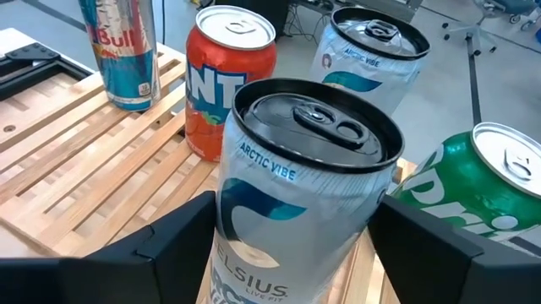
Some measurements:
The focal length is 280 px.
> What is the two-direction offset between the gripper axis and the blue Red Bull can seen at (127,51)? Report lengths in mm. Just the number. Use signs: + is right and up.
(-129, 57)
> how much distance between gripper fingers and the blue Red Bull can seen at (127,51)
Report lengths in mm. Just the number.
205
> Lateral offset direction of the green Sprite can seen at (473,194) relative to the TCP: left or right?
right
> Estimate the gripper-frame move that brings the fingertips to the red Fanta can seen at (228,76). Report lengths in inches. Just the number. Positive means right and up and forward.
(-1.5, 1.6, 3.6)
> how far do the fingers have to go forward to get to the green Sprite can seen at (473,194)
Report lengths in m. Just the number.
0.038
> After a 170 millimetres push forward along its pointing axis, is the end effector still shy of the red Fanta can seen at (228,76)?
No
